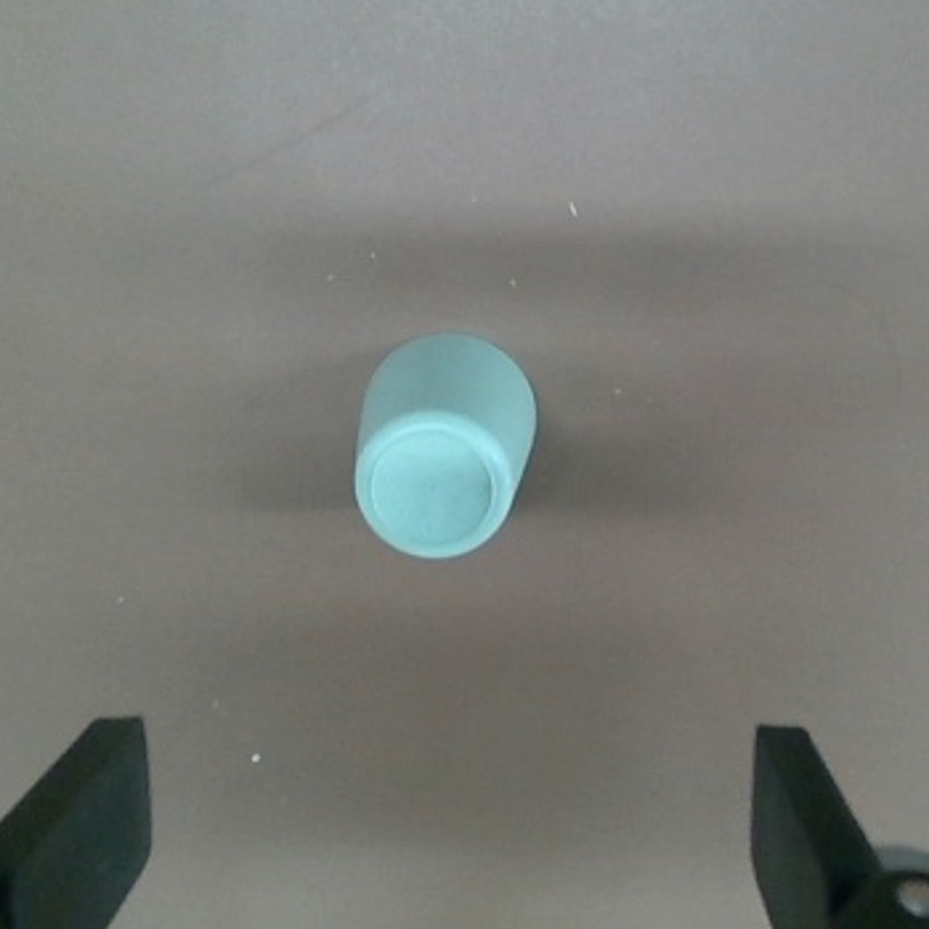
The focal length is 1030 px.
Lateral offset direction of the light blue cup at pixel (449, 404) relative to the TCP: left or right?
left
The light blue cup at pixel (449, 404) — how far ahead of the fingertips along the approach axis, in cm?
21.0
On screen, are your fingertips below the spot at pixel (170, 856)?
no
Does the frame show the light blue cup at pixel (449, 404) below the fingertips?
no
